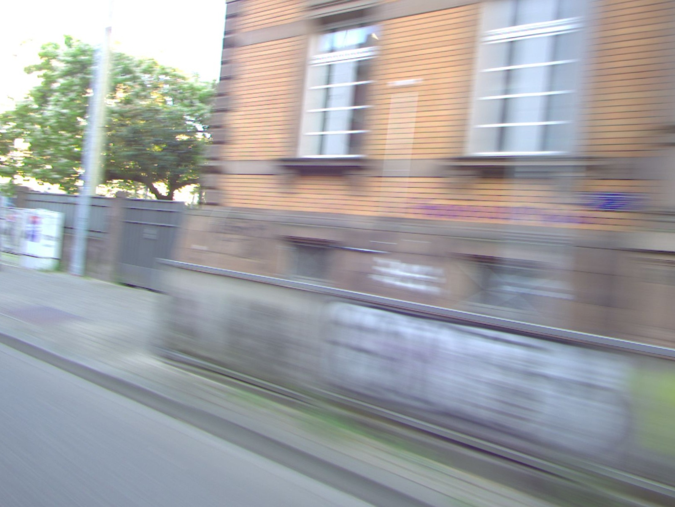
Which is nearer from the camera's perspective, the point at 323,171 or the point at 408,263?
the point at 408,263

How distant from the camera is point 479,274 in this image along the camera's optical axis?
5.42 meters

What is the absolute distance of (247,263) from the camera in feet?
24.2

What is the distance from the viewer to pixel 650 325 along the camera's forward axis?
416 cm

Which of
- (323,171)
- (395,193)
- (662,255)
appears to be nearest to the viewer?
(662,255)

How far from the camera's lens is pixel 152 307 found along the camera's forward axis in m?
7.34

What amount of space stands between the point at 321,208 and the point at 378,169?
1.16 meters

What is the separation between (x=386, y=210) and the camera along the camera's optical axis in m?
6.31

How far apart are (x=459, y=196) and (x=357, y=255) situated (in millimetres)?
1700

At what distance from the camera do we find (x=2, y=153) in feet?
57.1

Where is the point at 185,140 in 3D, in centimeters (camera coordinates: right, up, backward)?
(-435, 312, -1231)

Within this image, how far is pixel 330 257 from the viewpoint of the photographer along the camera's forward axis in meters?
6.69

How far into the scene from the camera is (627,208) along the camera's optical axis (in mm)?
4704

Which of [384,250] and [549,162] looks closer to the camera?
[549,162]

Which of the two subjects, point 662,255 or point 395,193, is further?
point 395,193

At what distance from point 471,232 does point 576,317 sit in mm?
1609

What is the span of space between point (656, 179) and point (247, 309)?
4667mm

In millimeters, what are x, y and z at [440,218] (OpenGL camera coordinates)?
(1467, 476, -5866)

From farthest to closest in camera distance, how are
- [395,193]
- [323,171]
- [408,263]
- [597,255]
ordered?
[323,171] > [395,193] > [408,263] > [597,255]

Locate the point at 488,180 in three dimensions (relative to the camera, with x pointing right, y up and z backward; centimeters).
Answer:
(205, 95, -558)

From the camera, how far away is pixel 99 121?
11145 millimetres

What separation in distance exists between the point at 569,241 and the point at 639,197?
873 millimetres

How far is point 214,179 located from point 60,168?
13426mm
